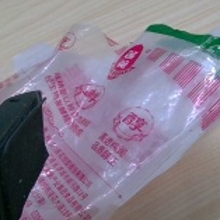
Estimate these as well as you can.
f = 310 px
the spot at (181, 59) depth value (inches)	6.3
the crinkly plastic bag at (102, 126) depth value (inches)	6.0
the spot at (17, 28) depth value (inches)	10.9
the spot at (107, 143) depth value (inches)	5.7
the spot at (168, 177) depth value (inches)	7.0
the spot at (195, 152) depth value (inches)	7.2
